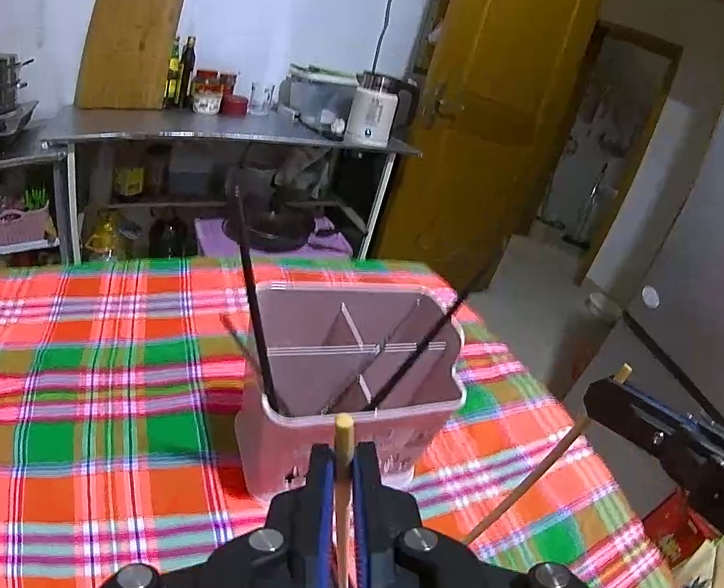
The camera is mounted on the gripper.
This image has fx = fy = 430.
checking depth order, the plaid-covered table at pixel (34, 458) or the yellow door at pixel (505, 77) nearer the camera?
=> The plaid-covered table.
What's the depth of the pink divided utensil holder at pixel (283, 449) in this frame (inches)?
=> 10.1 in.
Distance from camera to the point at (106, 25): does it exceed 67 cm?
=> Yes.
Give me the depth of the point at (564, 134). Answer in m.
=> 3.010 m.
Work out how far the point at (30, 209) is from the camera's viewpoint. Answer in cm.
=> 89.6 cm.
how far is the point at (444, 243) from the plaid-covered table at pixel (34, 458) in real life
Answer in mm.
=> 1798 mm.
